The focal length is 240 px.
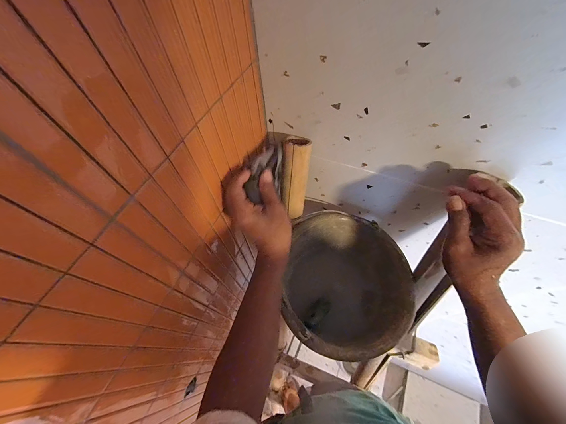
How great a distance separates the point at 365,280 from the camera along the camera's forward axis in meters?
0.491

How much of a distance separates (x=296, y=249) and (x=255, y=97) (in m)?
0.311

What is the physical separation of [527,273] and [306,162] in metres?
0.501

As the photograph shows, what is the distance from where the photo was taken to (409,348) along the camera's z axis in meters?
0.515

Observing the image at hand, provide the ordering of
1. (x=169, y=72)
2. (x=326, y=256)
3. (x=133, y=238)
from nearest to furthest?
(x=169, y=72) → (x=133, y=238) → (x=326, y=256)

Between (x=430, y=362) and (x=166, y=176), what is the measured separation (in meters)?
0.609

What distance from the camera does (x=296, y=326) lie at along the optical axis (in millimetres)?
371

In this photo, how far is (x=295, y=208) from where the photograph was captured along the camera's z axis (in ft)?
1.497

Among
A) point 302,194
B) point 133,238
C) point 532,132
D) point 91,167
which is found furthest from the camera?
point 302,194

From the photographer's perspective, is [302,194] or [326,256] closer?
[302,194]

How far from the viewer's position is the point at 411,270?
46.5 cm

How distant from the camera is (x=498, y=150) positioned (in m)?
0.304

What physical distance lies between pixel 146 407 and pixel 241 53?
0.545m

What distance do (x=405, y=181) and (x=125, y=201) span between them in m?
0.396

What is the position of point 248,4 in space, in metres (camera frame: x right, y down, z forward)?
(-0.038, -0.230, 0.267)

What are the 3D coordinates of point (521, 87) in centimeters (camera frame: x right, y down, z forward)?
(23.8, -12.5, 24.2)

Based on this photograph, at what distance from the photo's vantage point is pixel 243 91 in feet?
1.041

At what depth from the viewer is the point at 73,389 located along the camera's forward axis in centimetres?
23.5

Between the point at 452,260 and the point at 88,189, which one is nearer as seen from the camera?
the point at 88,189

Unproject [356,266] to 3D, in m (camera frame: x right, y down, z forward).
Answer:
(0.153, 0.113, 0.503)

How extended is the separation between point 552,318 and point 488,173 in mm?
564

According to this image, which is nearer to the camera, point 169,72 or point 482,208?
point 169,72

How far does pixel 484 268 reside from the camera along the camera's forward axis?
27.8 cm
